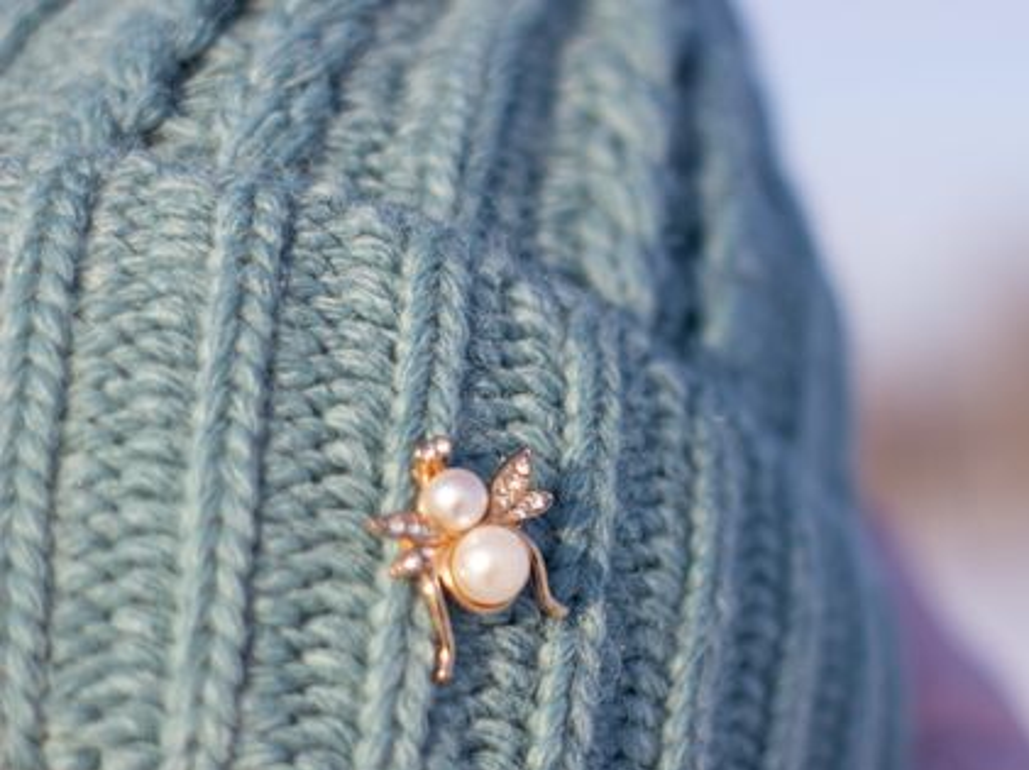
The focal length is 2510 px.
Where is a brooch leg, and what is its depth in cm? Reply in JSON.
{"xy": [438, 627], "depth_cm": 28.3}
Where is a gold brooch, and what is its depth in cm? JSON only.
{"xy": [468, 541], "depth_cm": 28.1}
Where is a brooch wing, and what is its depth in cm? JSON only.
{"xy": [516, 492], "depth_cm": 28.7}
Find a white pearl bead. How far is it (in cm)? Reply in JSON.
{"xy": [492, 565], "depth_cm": 28.1}
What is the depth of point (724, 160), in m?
0.353
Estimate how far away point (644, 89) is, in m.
0.337
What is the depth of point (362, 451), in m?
0.284
